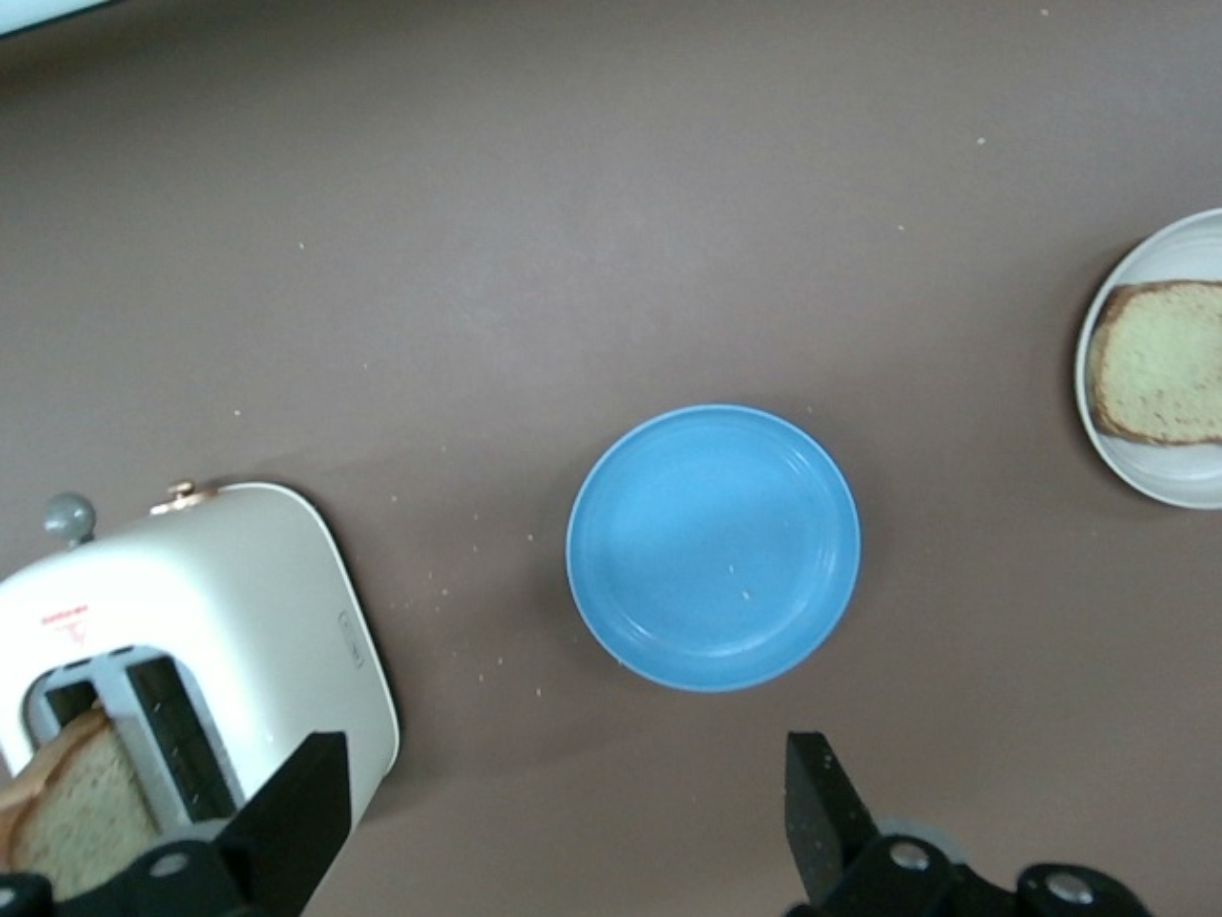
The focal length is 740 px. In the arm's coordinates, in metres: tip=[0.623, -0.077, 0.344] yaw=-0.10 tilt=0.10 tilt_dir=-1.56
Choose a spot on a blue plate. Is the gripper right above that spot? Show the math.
Blue plate: pixel (715, 533)
Going straight down, the gripper lands at: (595, 469)
Gap right in the image ≈ 0.081 m
Gap up in the image ≈ -0.050 m
Image right, in the arm's axes = (cos(yaw), sin(yaw)) = (cos(-0.10), sin(-0.10)) = (0.995, -0.100)
Image up, in the arm's axes = (-sin(yaw), cos(yaw)) = (0.100, 0.995)
Move = gap right * image right + gap up * image up = 0.081 * (0.995, -0.100) + (-0.050) * (0.100, 0.995) = (0.076, -0.058) m
New position = tip + move = (0.623, -0.077) + (0.076, -0.058) = (0.699, -0.135) m
Length of the move = sqrt(0.076^2 + (-0.058)^2) = 0.096 m
Lined up (within 0.02 m)? 0.096 >= 0.02, so no
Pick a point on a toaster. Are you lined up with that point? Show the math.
Toaster: pixel (205, 621)
Going straight down, the gripper lands at: (595, 469)
Gap right in the image ≈ -0.189 m
Gap up in the image ≈ -0.045 m
Image right, in the arm's axes = (cos(yaw), sin(yaw)) = (cos(-0.10), sin(-0.10)) = (0.995, -0.100)
Image up, in the arm's axes = (-sin(yaw), cos(yaw)) = (0.100, 0.995)
Move = gap right * image right + gap up * image up = -0.189 * (0.995, -0.100) + (-0.045) * (0.100, 0.995) = (-0.193, -0.026) m
New position = tip + move = (0.623, -0.077) + (-0.193, -0.026) = (0.430, -0.103) m
Length of the move = sqrt((-0.193)^2 + (-0.026)^2) = 0.195 m
Lined up (within 0.02 m)? 0.195 >= 0.02, so no
